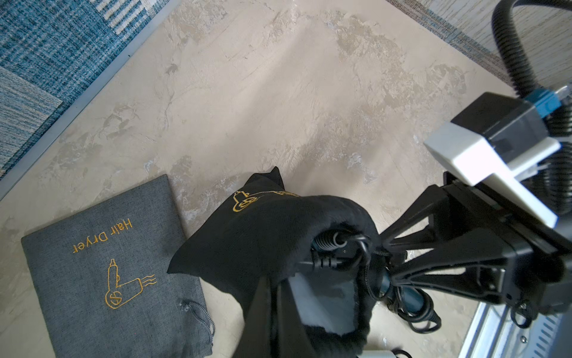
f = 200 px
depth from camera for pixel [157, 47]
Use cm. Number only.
36.3
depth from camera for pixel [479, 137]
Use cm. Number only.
11.4
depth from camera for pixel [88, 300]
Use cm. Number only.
28.3
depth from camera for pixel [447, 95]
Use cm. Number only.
39.4
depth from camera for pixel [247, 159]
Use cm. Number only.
34.0
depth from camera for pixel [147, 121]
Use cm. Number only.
33.8
